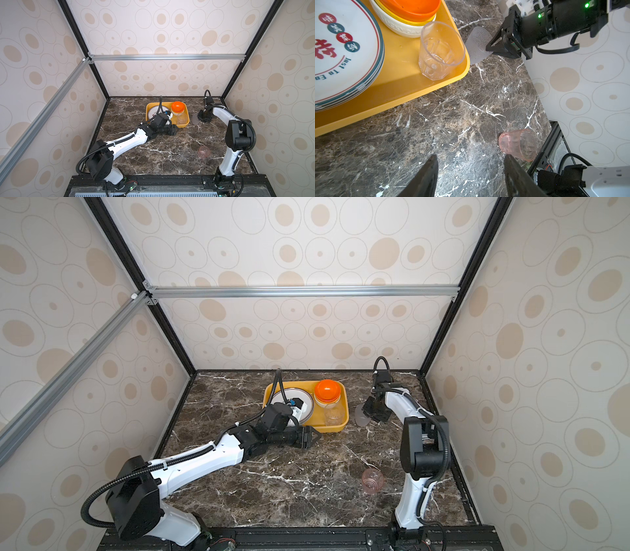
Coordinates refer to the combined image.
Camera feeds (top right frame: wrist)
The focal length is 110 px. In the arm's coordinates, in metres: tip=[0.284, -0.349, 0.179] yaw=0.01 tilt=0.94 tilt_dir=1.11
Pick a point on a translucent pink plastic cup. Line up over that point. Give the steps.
Translucent pink plastic cup: pixel (517, 145)
Spot straight below the gripper: (427, 149)
Offset right in the picture ≈ 0.203 m
Offset up in the picture ≈ 0.004 m
Picture right, in the arm's axes = (cos(yaw), sin(yaw)) = (cos(0.01), sin(0.01)) = (1.000, 0.010)
Picture up, in the arm's axes = (-sin(yaw), cos(yaw)) = (-0.010, 1.000)
Move = offset right × picture right + offset up × picture up = 0.203 × (1.000, 0.010) + 0.004 × (-0.010, 1.000) = (0.203, 0.006) m
Target = tip + move = (0.284, -0.349) + (0.203, 0.006) = (0.487, -0.343) m
Length of the move = √(0.203² + 0.006²) = 0.203 m
Lined up already (within 0.02 m)? 0.203 ≥ 0.02, so no
